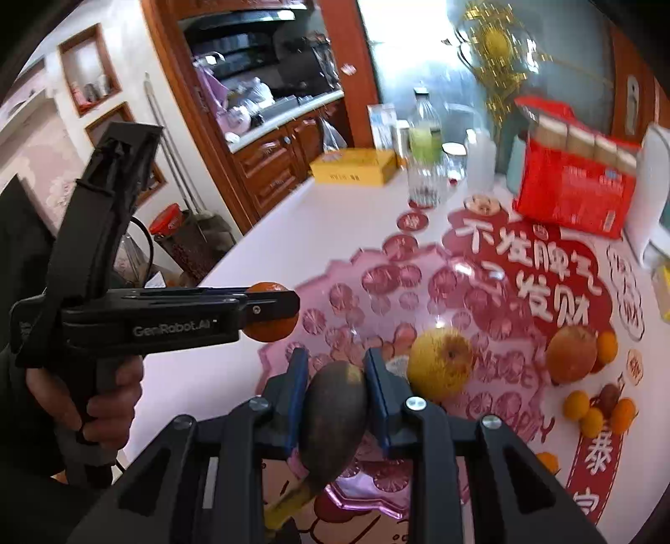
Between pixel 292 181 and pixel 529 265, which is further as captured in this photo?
pixel 292 181

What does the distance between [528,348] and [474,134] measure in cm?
42.6

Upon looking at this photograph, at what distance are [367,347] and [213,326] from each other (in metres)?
0.223

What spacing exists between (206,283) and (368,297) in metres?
0.316

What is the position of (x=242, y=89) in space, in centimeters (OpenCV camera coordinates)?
(-61.5, -131.4, 122.9)

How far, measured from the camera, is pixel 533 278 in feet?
0.966

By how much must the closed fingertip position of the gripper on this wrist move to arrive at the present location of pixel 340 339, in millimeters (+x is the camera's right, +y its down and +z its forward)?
(4, 22, 162)

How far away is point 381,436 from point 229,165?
1275 millimetres

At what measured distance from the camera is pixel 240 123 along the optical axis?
3.580ft

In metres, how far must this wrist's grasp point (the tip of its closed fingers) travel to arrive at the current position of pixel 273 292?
0.060

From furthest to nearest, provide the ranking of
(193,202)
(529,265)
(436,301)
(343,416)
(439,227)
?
(193,202), (439,227), (529,265), (436,301), (343,416)

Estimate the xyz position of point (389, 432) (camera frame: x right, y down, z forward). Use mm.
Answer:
(17, 46, 71)

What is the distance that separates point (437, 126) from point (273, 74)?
2005 millimetres

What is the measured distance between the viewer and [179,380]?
31.7 centimetres

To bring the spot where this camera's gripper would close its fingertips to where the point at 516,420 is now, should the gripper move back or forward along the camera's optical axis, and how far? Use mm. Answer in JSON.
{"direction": "forward", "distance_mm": 25}

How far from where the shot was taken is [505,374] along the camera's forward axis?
0.653 ft

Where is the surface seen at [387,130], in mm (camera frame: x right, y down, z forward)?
(127, -387, 535)

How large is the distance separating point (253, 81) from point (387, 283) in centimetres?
168.0

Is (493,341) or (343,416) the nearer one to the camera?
(343,416)

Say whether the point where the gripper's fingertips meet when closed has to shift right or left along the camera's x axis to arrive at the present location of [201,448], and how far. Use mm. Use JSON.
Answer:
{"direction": "left", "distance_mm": 45}

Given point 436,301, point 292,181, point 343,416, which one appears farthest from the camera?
point 292,181

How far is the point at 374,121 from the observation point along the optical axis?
0.528 metres

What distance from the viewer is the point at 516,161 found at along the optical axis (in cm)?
37.1

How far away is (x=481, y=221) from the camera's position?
390 mm

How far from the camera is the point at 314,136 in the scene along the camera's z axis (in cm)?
156.0

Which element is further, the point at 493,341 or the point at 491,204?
the point at 491,204

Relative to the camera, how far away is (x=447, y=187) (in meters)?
0.447
